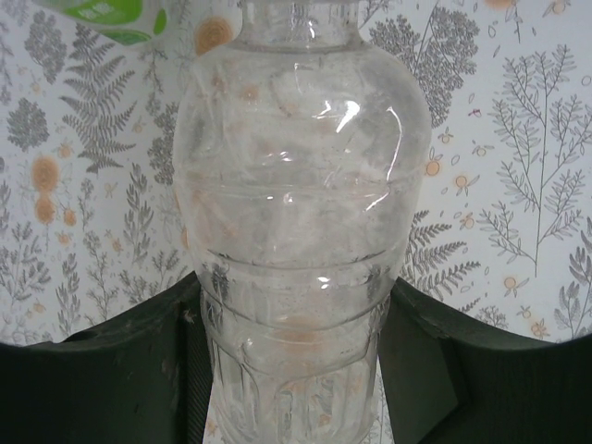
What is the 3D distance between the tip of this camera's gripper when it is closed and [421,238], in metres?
0.186

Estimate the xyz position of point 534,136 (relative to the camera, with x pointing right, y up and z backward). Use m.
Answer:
(0.182, 0.065, -0.270)

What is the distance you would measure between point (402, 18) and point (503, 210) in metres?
0.172

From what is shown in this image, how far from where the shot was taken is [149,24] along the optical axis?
0.308 metres

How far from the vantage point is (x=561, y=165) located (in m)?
0.267

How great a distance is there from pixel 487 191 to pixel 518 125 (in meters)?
0.053

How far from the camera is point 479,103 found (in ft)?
0.911

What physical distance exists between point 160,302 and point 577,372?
3.58 inches

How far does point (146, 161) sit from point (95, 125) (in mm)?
74

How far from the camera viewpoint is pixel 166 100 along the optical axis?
35.6 centimetres

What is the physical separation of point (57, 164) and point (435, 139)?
397mm

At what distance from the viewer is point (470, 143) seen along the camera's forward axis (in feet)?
0.928

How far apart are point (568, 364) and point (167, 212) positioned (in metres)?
0.366

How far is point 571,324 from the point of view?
0.907 feet

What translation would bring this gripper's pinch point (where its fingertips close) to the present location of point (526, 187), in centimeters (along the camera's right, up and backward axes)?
(17.8, 4.6, -12.6)

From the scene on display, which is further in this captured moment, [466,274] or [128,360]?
[466,274]

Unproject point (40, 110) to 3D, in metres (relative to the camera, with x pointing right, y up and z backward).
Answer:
(-0.284, 0.127, -0.404)

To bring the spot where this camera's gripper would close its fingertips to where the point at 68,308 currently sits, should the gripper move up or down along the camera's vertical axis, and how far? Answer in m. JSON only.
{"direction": "down", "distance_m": 0.083}

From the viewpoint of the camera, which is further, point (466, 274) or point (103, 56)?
point (103, 56)

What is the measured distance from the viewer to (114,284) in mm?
401

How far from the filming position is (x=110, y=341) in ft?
0.232

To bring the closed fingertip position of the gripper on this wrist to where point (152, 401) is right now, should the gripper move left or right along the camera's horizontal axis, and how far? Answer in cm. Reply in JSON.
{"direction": "left", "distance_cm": 3.2}

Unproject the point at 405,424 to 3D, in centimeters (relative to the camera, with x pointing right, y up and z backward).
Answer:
(3.1, -5.5, -9.7)

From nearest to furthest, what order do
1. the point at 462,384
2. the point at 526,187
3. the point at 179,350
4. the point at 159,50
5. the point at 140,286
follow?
the point at 462,384 → the point at 179,350 → the point at 526,187 → the point at 159,50 → the point at 140,286

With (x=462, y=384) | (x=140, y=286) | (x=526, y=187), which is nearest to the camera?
(x=462, y=384)

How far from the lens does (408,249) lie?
0.306m

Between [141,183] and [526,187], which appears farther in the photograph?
[141,183]
